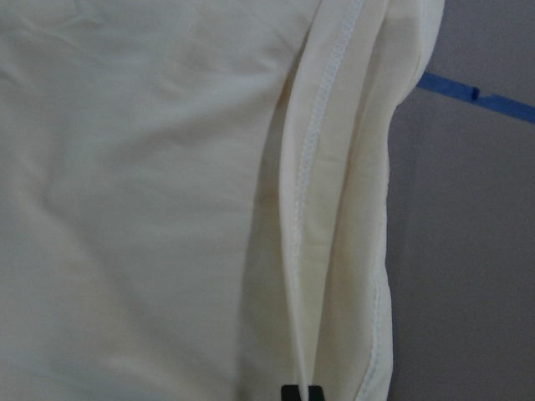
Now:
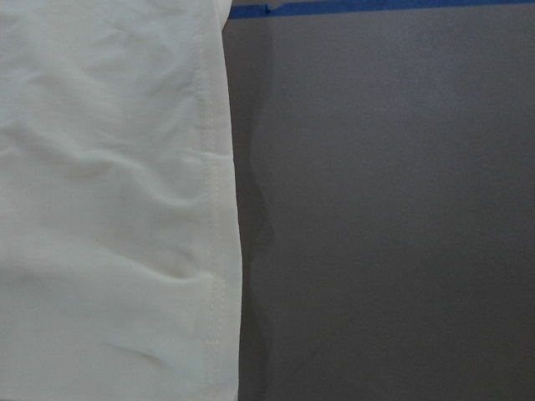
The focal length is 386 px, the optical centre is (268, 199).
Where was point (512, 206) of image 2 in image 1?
out of view
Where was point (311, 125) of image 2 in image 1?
[505, 262]
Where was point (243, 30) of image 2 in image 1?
[444, 112]
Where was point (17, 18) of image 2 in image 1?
out of view
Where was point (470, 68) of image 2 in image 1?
out of view
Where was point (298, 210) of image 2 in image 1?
[475, 370]
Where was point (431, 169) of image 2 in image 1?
out of view
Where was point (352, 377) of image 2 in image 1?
out of view
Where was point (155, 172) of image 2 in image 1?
[304, 271]
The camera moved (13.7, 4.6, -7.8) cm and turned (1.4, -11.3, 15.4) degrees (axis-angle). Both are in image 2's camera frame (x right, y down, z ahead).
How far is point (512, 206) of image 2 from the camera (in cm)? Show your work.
In image 1: out of view, so can't triangulate
Estimated depth ≈ 22.4 cm
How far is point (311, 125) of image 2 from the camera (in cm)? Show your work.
In image 1: (505, 262)
Lens distortion: small
Corrected for the turn = (505, 262) rotated by (-1.4, 11.3, -15.4) degrees = (638, 195)
Shift in x = 638 − 311 = 327 px
Pixels from centre = 638 − 268 = 370 px
Depth = (focal length × move right − pixels from centre × move ahead) / shift = (386 × 13.7 − 370 × (-7.8)) / 327 = (5288.2 − (-2886)) / 327 = 8174.2 / 327 = 25.0 cm
